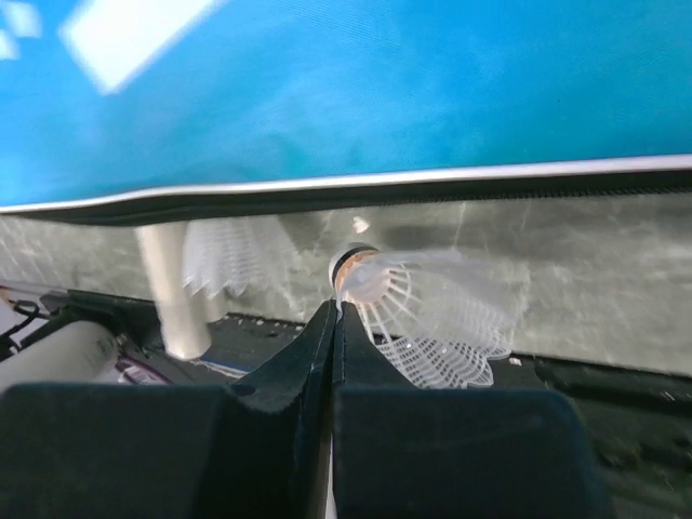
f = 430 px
Compared with the surface at <495, 201>, is the surface at <262, 158> farther from the camera?
A) No
B) Yes
A) No
Compared with the surface at <154, 462>, is the surface at <313, 140> farther from the camera?
A) Yes
B) No
A) Yes
Compared with the surface at <249, 437>, is the surface at <74, 287> farther from the camera?
A) No
B) Yes
B) Yes
Is the surface at <2, 370> more than 200 millimeters from where the picture was taken?
A) No
B) Yes
B) Yes
